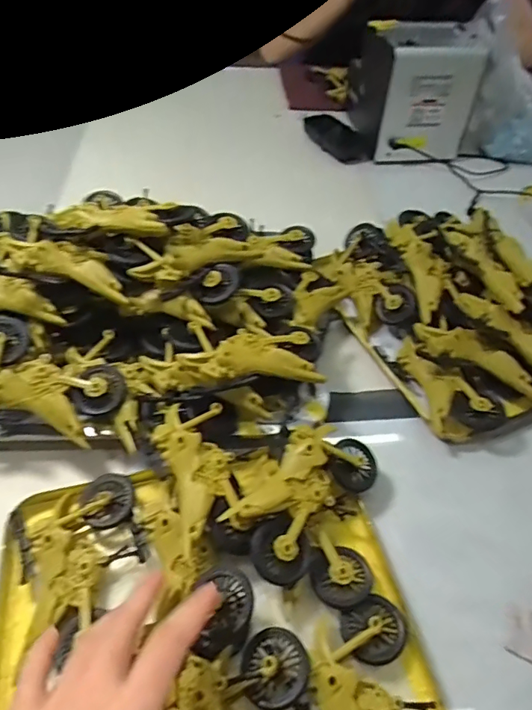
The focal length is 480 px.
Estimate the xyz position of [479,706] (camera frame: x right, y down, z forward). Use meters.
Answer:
(0.123, 0.203, 0.279)

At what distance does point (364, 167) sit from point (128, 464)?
51.7 centimetres

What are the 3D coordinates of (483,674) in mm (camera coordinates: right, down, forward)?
(129, 190, 288)

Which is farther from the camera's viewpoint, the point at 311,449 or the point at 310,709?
the point at 311,449

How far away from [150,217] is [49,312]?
0.349 feet

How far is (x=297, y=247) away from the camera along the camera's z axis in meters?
0.49

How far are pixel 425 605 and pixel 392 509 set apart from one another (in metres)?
0.06

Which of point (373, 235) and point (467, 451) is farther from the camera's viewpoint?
point (373, 235)

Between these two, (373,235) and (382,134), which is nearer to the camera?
(373,235)

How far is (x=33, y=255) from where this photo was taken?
364 millimetres

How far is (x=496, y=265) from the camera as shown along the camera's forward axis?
417 mm

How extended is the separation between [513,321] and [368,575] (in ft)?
0.77

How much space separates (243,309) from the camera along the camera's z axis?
0.39m

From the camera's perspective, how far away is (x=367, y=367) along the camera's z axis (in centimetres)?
44.3

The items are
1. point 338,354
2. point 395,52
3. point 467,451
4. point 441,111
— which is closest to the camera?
point 467,451

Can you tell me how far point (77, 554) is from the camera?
30.8 centimetres

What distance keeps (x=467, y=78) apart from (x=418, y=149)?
0.315 ft

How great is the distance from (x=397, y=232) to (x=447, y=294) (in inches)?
3.19

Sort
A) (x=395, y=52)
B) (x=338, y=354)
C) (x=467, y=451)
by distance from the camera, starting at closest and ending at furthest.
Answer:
(x=467, y=451) < (x=338, y=354) < (x=395, y=52)

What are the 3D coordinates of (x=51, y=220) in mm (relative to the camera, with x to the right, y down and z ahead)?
(-173, -108, 391)

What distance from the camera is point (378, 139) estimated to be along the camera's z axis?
65.6 centimetres

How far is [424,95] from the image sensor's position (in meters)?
0.62

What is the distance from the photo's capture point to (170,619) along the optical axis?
9.20 inches
